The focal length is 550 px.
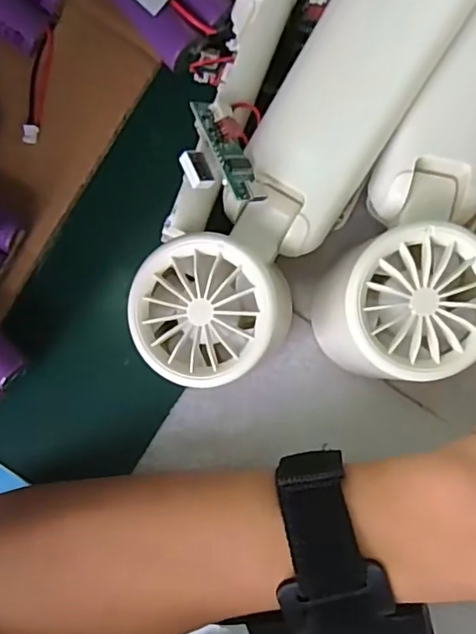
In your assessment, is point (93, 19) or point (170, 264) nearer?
point (170, 264)

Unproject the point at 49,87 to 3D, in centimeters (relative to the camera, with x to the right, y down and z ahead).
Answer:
(-8.5, -10.0, 25.7)

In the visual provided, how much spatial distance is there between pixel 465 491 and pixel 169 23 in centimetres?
21.3

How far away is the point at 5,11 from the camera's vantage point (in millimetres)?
239

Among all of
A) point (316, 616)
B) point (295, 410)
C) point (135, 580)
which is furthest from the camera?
point (295, 410)

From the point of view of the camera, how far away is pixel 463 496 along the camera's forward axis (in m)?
0.17

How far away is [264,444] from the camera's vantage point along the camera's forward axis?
24.6 cm

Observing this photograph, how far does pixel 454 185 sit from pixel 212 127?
0.305 ft

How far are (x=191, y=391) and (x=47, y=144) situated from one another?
0.13 meters

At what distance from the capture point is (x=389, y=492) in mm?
178

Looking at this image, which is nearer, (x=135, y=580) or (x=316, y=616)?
(x=316, y=616)

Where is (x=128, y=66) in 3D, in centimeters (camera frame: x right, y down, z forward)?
(-5.0, -10.9, 26.3)

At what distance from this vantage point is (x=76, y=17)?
0.26 metres

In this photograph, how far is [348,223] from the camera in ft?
0.81

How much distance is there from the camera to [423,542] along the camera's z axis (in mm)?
170

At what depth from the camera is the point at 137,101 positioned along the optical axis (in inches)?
10.37

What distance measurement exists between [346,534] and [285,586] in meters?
0.03

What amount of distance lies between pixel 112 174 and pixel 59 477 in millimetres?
143

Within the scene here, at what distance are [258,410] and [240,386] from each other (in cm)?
1.4

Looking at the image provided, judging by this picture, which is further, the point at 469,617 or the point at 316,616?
the point at 469,617

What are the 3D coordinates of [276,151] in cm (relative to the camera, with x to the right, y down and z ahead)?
(1.2, -5.6, 20.8)

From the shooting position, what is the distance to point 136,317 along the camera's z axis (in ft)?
0.67

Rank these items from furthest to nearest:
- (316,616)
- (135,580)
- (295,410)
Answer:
(295,410) → (135,580) → (316,616)
